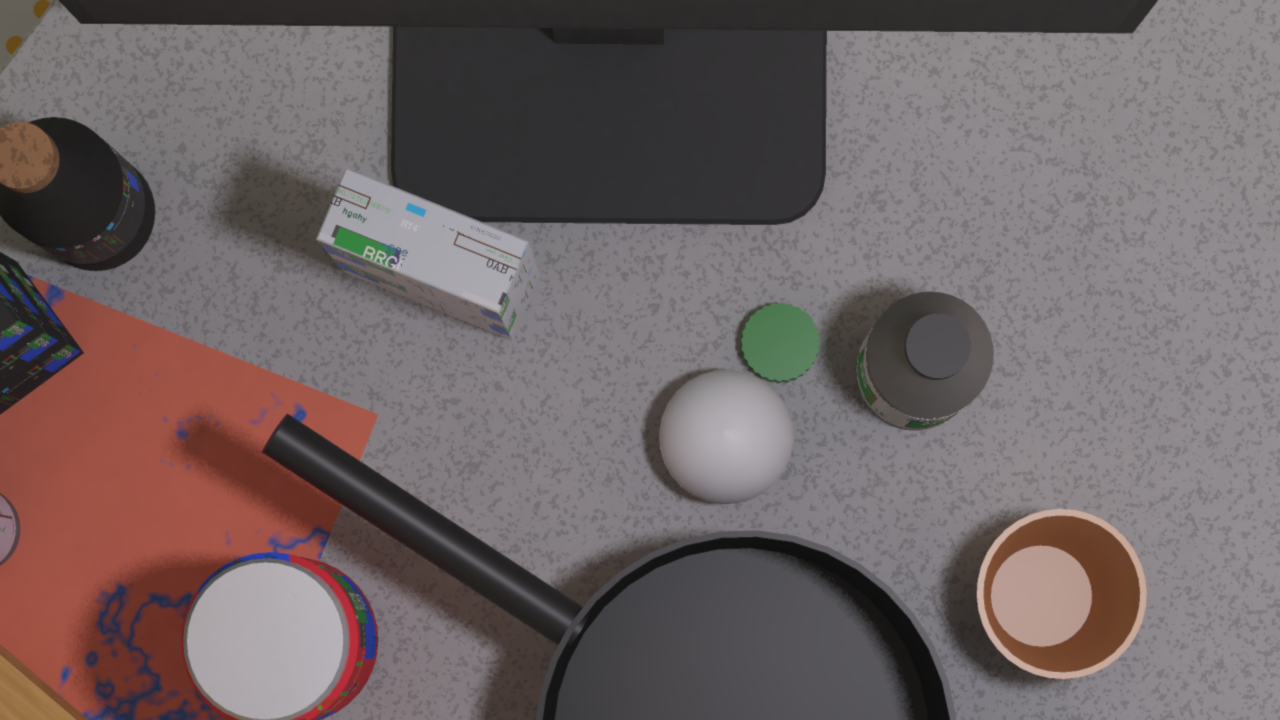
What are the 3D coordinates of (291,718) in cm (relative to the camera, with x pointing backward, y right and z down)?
(-177.0, -16.1, 16.6)

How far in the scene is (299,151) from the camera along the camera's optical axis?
6.373 ft

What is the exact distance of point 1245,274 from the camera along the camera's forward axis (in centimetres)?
193.5

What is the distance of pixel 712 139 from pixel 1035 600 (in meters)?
0.283

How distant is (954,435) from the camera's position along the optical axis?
1.930 meters

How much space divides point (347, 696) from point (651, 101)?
339 mm

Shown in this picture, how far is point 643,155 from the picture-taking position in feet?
6.336

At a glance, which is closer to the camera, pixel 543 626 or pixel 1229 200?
pixel 543 626

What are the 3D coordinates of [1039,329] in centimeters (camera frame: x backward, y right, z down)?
(-193.4, 20.2, -1.5)

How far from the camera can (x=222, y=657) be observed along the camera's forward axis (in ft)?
5.810

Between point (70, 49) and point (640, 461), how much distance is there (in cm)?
35.8

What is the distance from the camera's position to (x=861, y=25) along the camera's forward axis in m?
1.806

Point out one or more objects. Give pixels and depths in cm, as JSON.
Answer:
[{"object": "bottle", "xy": [73, 193], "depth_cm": 176.9}, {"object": "jar", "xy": [279, 639], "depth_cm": 177.1}]

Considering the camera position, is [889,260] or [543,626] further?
[889,260]

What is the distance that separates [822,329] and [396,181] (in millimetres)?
228

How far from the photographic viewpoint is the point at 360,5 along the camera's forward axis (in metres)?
1.764

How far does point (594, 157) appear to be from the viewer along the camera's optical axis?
76.04 inches
